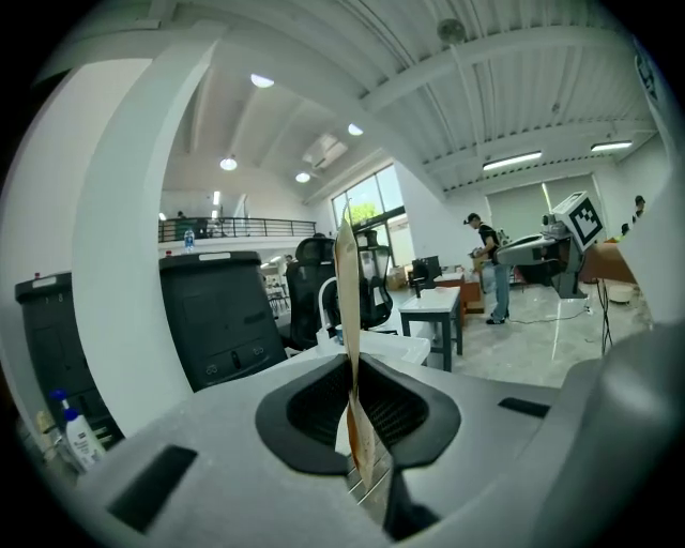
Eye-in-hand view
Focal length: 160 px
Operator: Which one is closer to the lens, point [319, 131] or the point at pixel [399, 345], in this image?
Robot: point at pixel [399, 345]
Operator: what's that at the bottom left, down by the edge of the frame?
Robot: A white bottle with a blue top and a blue label.
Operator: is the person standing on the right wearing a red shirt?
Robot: No, the shirt is dark, close to black.
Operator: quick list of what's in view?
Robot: A gripper with a thin tan item in it, black bins, office chairs, tables, a spray bottle, a standing person, a robot with a square marker and a railed balcony.
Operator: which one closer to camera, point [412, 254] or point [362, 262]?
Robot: point [362, 262]
